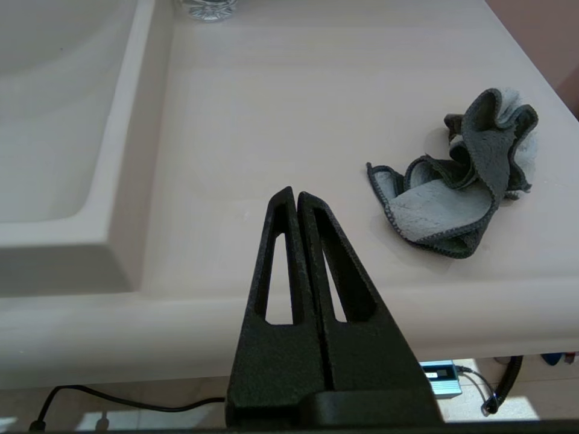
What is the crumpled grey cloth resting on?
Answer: The white table.
In this picture, how far from the camera is the point at (85, 225), in cm?
Answer: The camera's distance to the point at (85, 225) comes out to 19.7 cm.
The towel at pixel (456, 186) is how far from the camera, in cm?
Answer: The camera depth at the towel at pixel (456, 186) is 26.7 cm.
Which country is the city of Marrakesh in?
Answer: Marrakesh is in Morocco.
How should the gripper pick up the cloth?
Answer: Pinch a raised fold of the fabric and lift it slowly.
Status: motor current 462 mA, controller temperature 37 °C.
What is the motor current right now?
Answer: 462 mA
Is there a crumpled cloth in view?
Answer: Yes, there is.
